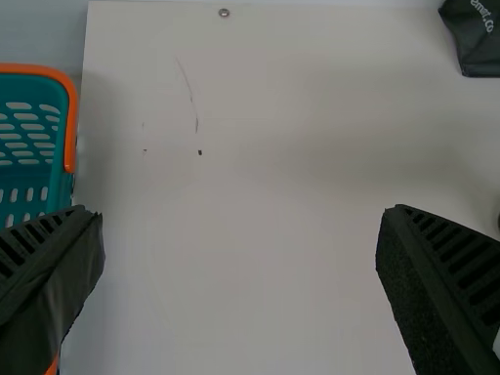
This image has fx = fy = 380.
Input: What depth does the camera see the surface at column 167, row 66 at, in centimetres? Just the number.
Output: 45.8
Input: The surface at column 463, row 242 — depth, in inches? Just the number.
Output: 3.5
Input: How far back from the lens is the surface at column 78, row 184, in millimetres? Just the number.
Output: 391
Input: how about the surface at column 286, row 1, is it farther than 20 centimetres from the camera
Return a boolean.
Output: true
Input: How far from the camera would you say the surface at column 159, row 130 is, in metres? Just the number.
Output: 0.423
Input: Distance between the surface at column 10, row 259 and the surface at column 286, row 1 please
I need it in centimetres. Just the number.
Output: 51.4
